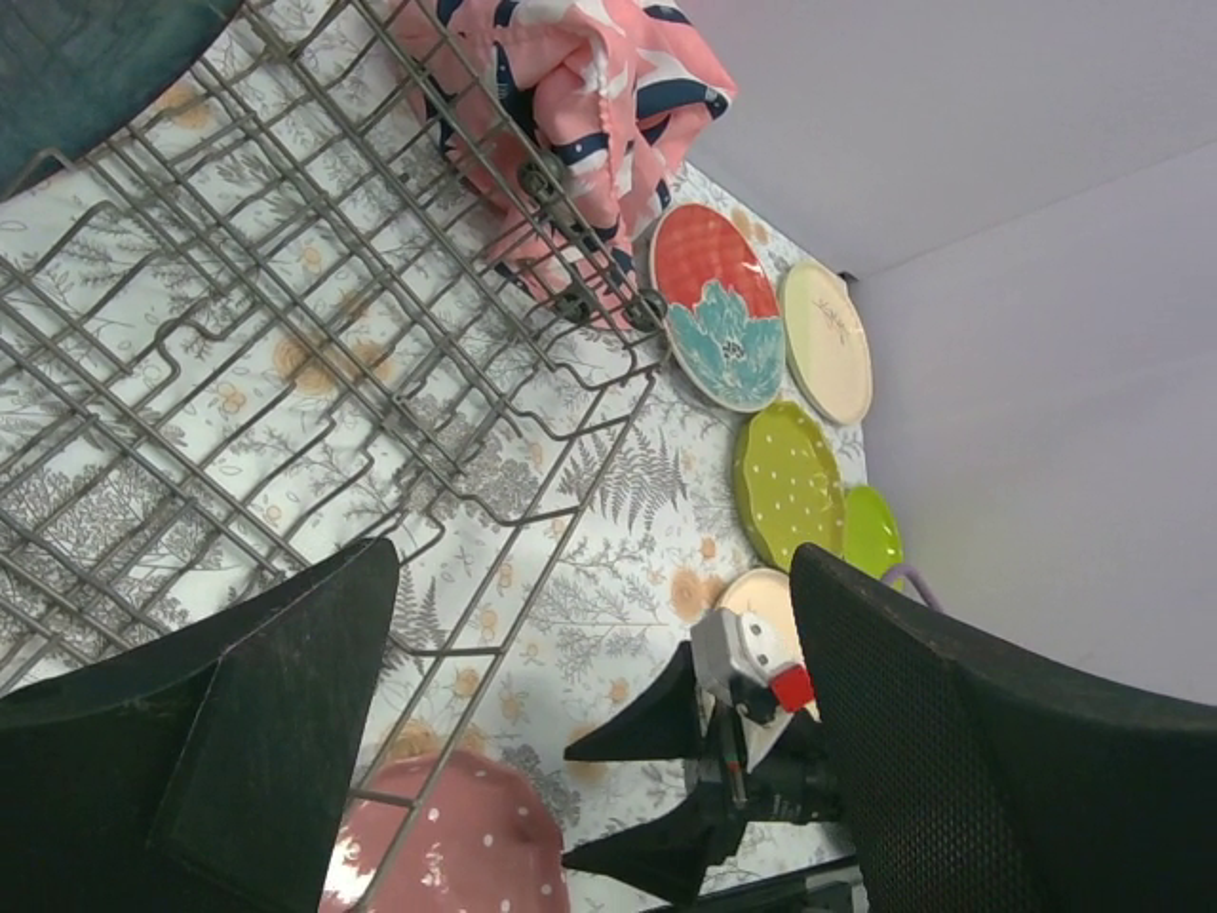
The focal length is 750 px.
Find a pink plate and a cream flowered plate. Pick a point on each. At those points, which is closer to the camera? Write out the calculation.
Pink plate: pixel (483, 841), depth ≈ 44.6 cm
Cream flowered plate: pixel (826, 337), depth ≈ 92.9 cm
Comparison: 44.6 < 92.9
Closer to the camera: pink plate
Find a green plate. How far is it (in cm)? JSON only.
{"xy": [788, 480], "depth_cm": 79.2}
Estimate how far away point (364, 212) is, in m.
0.49
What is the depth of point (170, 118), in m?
0.41
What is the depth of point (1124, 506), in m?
0.79
